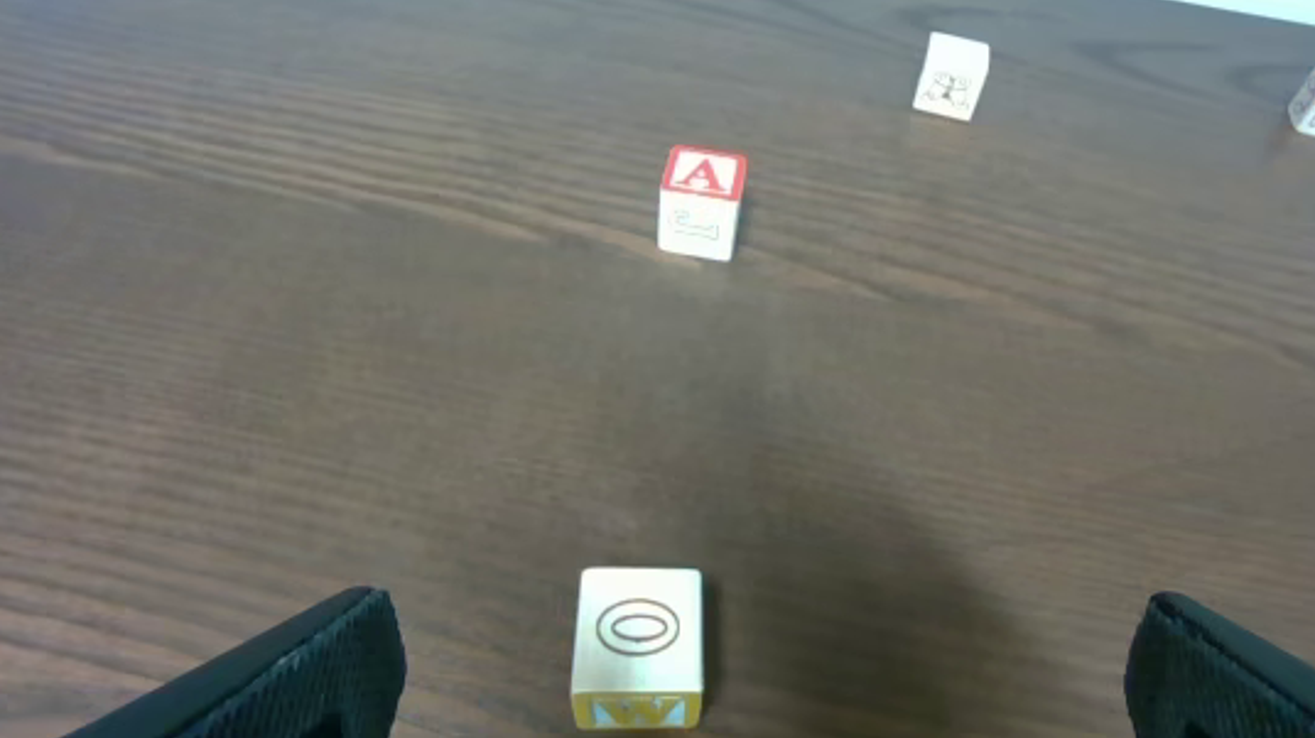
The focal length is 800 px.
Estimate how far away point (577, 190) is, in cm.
33.6
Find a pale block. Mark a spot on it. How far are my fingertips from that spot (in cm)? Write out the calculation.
Where the fingertips would meet: pixel (751, 634), depth ≈ 9.5 cm
Pale block: pixel (953, 82), depth ≈ 39.6 cm
Forward = object depth - fingertip depth = 39.6 - 9.5 = 30.1 cm
Right of the fingertips ≈ 9.7 cm
Down from the fingertips ≈ -16.8 cm
Distance = √(forward² + right² + down²) = √(30.1² + 9.7² + (-16.8)²) = 35.8 cm
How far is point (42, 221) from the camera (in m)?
0.287
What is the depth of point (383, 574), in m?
0.218
